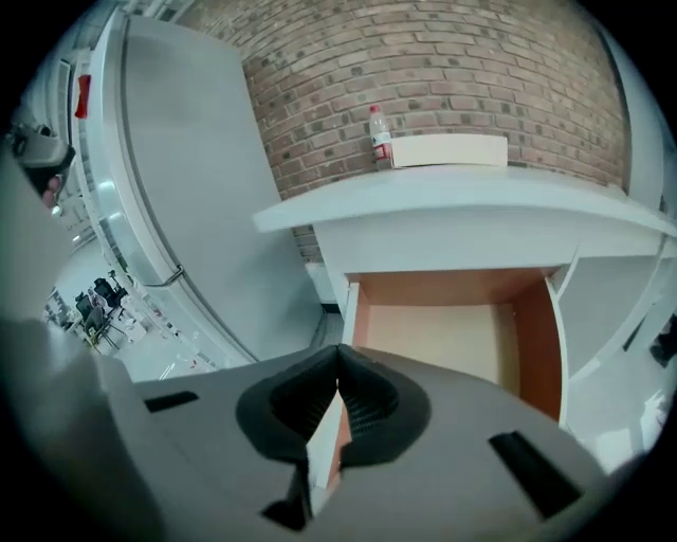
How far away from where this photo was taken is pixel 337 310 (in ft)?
3.301

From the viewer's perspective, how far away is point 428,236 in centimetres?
13.5

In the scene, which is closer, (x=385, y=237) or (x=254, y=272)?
(x=385, y=237)

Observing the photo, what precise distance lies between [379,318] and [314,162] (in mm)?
656

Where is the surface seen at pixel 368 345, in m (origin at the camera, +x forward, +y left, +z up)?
(0.275, -0.055, -0.139)

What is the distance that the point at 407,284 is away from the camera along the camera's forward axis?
0.745 feet

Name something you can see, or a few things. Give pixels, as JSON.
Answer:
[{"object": "open drawer", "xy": [540, 339]}]

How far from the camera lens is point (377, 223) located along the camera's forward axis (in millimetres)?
143

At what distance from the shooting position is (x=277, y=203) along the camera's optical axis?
64.2cm

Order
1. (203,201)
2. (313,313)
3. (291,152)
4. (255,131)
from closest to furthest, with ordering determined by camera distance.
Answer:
(203,201), (255,131), (291,152), (313,313)

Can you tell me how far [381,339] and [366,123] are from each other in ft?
2.310

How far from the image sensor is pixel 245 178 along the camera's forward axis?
476mm

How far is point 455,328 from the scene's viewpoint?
9.31 inches

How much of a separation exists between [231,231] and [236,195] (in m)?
0.125

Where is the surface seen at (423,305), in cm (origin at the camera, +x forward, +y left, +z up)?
(27.2, -15.7, -6.6)

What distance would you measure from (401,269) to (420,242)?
0.117 ft

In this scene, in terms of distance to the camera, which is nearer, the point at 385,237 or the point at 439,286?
the point at 385,237

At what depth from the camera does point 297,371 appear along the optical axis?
69mm
